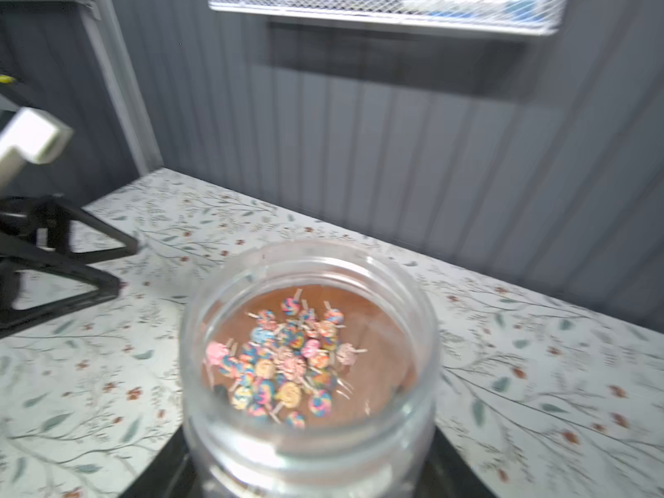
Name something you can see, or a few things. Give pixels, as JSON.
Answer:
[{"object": "jar", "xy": [311, 277]}]

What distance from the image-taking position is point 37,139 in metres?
0.177

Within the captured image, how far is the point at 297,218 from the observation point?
622mm

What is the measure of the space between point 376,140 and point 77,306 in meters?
0.446

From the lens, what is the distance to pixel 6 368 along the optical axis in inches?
13.43

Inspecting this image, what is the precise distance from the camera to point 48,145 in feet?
0.606

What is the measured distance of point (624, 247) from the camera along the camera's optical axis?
424mm

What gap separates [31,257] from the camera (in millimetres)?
158

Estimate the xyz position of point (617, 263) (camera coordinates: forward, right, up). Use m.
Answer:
(0.438, 0.413, -0.019)

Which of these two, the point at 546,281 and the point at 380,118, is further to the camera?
the point at 546,281

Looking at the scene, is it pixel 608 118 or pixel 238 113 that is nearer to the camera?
pixel 608 118

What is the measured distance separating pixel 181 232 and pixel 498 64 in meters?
0.592

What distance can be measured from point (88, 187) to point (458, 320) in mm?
866

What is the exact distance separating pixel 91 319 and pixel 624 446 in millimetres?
709

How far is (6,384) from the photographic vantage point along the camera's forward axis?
328 mm

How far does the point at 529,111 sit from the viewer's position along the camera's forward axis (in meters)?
0.382

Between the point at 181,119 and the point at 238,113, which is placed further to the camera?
the point at 181,119

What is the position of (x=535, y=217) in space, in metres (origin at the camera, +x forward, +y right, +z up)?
(0.449, 0.309, 0.045)
